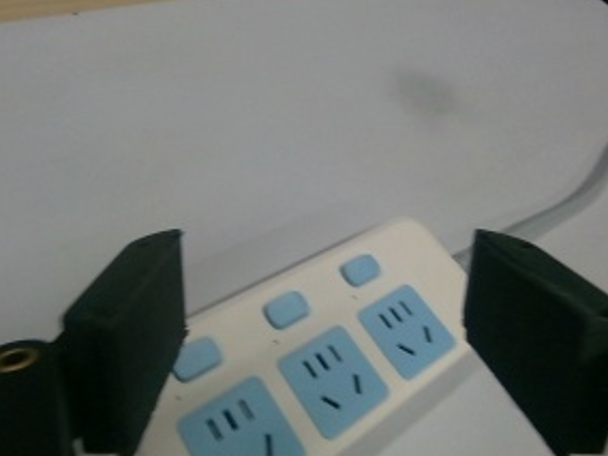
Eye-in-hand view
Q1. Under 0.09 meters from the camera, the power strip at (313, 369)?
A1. no

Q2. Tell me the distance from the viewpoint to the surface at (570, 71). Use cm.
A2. around 44.6 centimeters

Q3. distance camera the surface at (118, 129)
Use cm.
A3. around 26.0 centimeters

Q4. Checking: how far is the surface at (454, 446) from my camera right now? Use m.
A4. around 0.209 meters

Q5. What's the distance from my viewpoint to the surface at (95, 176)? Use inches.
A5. around 9.4 inches

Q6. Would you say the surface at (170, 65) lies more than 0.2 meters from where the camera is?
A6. yes

